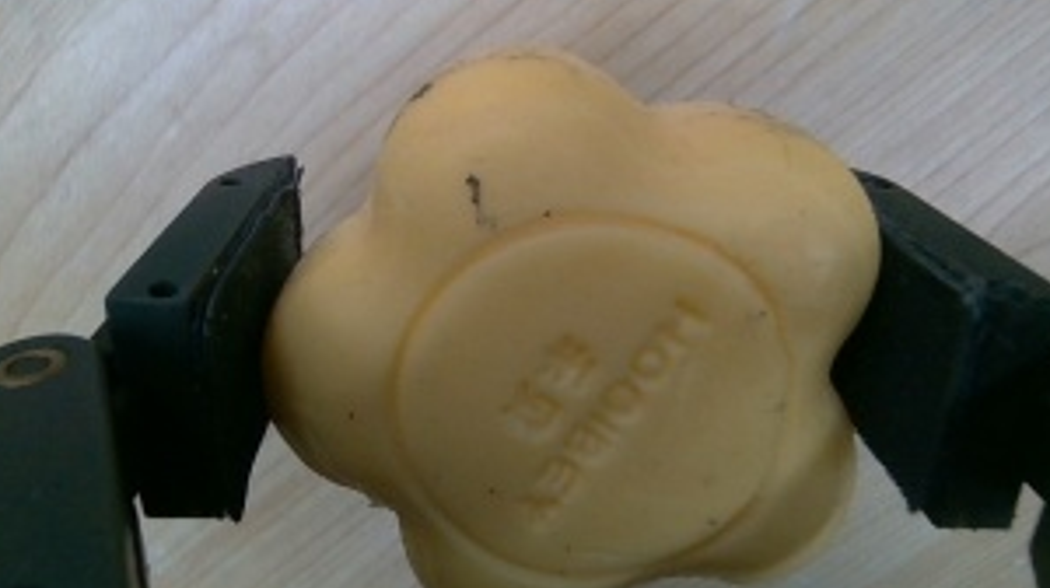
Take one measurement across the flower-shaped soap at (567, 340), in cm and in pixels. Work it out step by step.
True size ≈ 5.0 cm
Opposite edges: (279, 305), (828, 373)
Size in pixels = √((828 − 279)² + (373 − 305)²) = 553 px
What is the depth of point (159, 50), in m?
0.133
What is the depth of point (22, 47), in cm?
13.3
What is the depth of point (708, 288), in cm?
6.2
